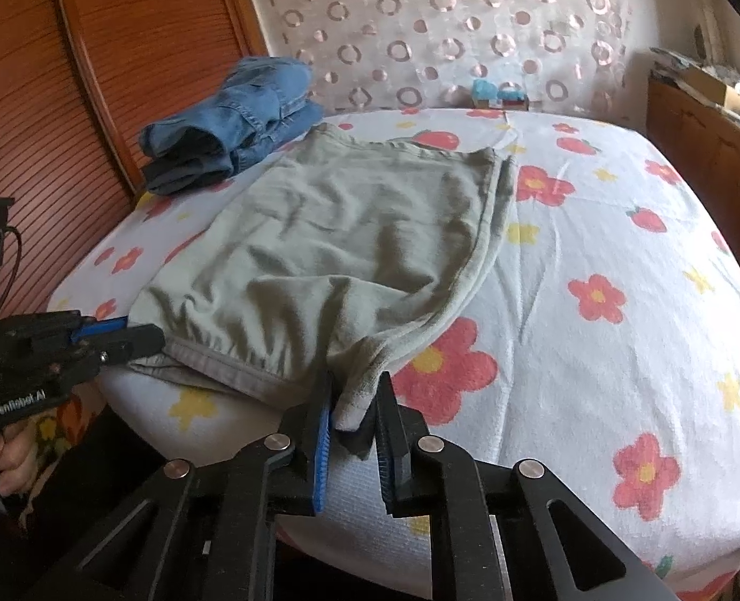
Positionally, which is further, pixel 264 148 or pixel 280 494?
pixel 264 148

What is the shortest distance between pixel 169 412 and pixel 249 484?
108 millimetres

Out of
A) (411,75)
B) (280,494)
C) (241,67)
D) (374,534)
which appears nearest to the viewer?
(280,494)

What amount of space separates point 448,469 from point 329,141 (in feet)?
1.033

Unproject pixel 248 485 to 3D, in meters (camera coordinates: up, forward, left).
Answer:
(-0.041, 0.060, 0.026)

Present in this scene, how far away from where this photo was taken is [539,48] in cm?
128.0

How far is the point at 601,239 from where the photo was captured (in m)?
0.168

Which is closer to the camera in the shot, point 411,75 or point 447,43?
point 447,43

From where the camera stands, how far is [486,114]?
35.8 centimetres

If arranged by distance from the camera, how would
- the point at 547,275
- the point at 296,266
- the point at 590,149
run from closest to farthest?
the point at 547,275, the point at 296,266, the point at 590,149

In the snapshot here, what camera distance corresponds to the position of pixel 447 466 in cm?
7.0

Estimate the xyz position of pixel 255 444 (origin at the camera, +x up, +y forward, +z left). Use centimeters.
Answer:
(-3.7, 7.4, 2.8)

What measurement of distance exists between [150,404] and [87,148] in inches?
35.00

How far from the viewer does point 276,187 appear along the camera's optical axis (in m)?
0.253

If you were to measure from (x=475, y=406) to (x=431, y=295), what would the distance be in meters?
0.054

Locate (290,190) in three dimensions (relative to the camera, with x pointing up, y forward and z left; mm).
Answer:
(88, 248, 63)

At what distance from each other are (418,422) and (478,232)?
0.121 metres

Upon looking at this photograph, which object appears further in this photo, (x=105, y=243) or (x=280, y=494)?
(x=105, y=243)

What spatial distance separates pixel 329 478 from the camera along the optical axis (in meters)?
0.108

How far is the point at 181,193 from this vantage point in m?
0.365

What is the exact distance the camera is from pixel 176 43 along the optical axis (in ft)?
2.250

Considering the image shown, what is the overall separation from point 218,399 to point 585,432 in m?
0.160

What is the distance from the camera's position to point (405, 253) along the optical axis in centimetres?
17.5
